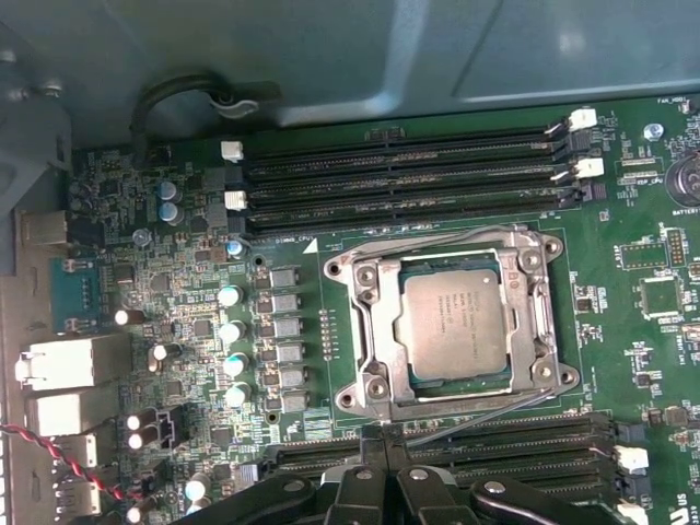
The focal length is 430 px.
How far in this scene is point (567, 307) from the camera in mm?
185

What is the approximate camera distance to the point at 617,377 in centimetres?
18.3

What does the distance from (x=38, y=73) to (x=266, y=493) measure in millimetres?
138

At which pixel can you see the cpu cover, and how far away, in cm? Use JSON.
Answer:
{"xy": [376, 329], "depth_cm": 17.8}

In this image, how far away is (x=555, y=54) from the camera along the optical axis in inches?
6.01

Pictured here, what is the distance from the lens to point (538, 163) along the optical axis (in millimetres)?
185

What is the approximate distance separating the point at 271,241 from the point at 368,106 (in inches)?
2.79

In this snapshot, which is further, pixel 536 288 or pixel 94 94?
pixel 536 288

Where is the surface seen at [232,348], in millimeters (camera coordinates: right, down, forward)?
(-50, 34, 183)

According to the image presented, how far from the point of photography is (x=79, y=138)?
0.591ft

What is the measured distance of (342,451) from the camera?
17.7 centimetres

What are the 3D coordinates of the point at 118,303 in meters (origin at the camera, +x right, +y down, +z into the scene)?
(-0.100, 0.015, 0.185)

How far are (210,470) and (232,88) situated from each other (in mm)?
155

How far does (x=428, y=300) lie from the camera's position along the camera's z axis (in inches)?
6.97

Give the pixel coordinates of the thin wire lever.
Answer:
(492, 416)

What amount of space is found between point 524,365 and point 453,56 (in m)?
0.122

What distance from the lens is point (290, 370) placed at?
17.7 cm

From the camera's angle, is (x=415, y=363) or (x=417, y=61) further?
(x=415, y=363)
